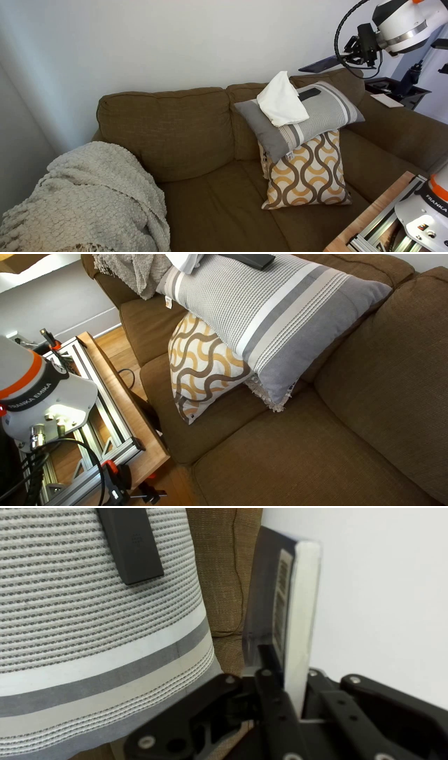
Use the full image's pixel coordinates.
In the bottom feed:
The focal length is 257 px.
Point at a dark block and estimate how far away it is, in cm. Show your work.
Pixel: (134, 546)
Edge pixels: (110, 547), (153, 535)
Span in pixels = √((153 − 110)² + (547 − 535)²) = 45 px
Physical span ≈ 4.4 cm
Distance from the camera = focal length × physical span ÷ span in pixels = 257 × 4.4 ÷ 45 = 25.1 cm
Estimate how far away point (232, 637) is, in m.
0.630
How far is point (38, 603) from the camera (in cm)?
22.8
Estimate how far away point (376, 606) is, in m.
0.595
